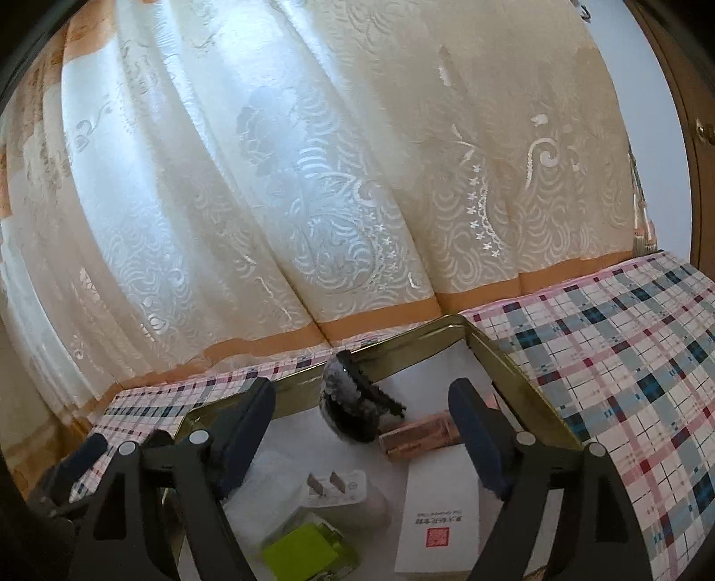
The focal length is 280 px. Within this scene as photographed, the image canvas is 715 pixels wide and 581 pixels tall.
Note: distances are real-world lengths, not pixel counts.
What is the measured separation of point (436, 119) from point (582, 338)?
24.3 centimetres

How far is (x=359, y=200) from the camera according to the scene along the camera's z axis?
24.5cm

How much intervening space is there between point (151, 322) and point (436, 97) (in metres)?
0.487

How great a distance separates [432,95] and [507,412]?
0.889 ft

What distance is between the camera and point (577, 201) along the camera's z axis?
0.213 m

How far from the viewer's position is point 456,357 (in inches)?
8.91

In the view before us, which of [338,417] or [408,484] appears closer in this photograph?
[408,484]

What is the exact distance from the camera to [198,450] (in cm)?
6.2

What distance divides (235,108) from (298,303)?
0.777ft

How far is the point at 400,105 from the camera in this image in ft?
0.663

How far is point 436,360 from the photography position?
23.2cm

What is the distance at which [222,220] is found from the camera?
25.9 centimetres

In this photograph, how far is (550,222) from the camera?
0.762 ft

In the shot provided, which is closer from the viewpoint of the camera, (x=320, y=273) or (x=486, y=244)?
(x=486, y=244)

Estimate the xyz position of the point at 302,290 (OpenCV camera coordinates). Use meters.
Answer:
(-0.068, -0.021, 0.317)

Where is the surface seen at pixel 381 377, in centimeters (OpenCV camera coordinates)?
(1.9, 6.1, 24.0)

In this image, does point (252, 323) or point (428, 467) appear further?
point (252, 323)

